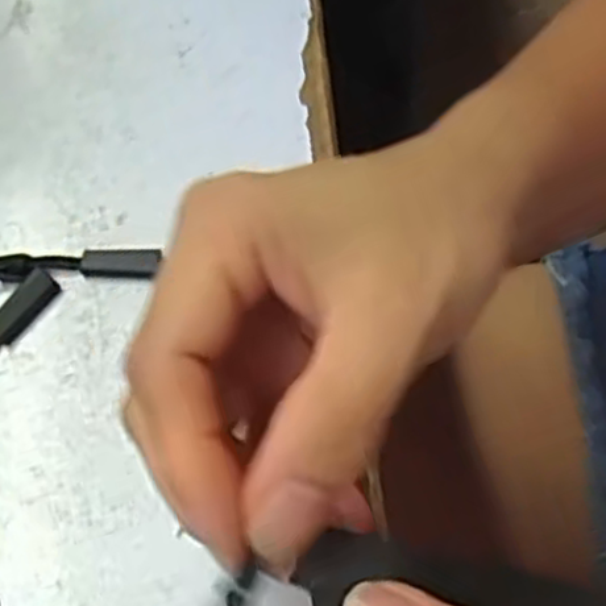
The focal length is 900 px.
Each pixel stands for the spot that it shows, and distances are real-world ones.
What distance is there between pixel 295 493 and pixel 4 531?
10.1 cm

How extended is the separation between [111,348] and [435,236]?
0.360 ft

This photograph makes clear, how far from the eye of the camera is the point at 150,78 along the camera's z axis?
0.305 m

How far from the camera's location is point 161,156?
290 millimetres

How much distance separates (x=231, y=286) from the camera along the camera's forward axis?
0.189 meters

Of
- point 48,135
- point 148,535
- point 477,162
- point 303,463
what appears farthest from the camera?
point 48,135

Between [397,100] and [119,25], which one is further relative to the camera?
[397,100]

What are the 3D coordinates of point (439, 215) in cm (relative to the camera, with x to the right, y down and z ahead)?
(3.0, -2.0, 20.2)

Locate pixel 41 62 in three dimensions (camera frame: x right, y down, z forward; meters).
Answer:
(-0.092, -0.084, 0.309)

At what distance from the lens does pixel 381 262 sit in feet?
0.621

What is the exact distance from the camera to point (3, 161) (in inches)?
11.46

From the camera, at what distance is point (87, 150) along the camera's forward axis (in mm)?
293

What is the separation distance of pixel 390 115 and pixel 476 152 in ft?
1.724

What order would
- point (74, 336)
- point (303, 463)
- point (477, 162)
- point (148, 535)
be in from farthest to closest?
1. point (74, 336)
2. point (148, 535)
3. point (477, 162)
4. point (303, 463)

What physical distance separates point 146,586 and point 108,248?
0.098 meters

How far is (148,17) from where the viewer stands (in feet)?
1.038

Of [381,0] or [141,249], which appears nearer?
[141,249]

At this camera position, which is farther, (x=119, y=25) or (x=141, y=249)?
(x=119, y=25)

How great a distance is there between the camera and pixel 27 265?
0.888ft

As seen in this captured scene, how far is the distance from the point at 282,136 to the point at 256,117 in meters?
0.012

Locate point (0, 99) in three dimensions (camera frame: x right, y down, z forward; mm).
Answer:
(-104, -70, 302)

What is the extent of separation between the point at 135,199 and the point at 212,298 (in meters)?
0.107

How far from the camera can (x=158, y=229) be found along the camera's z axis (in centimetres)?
27.5
